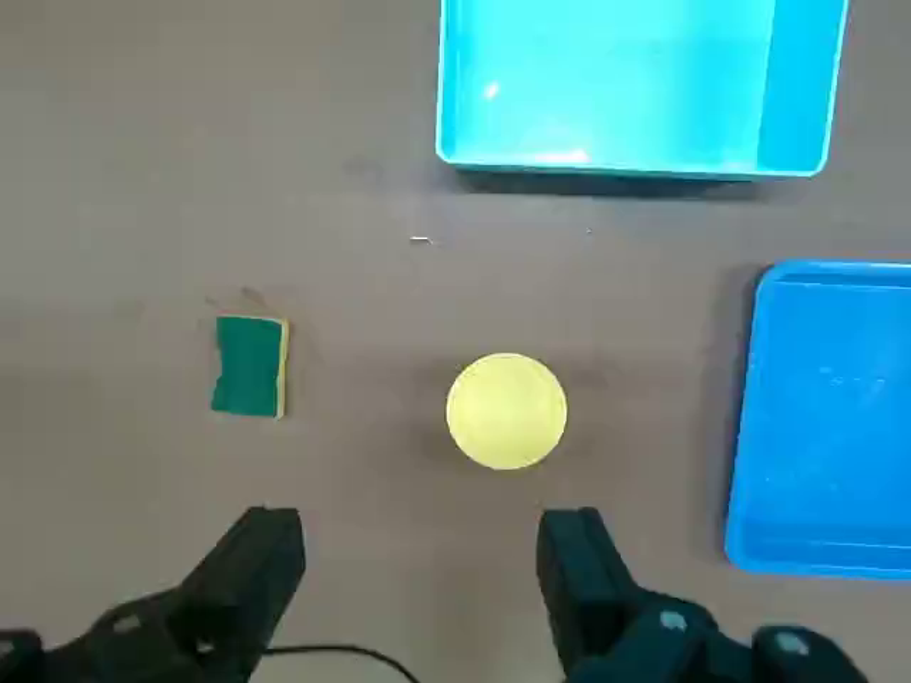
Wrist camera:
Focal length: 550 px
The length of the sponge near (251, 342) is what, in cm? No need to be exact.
11 cm
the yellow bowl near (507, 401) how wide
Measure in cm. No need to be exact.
12 cm
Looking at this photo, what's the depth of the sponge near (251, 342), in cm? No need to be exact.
58 cm
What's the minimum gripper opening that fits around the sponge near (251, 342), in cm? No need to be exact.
7 cm
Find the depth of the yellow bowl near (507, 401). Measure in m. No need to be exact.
0.54 m
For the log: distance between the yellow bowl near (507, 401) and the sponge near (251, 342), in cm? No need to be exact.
28 cm
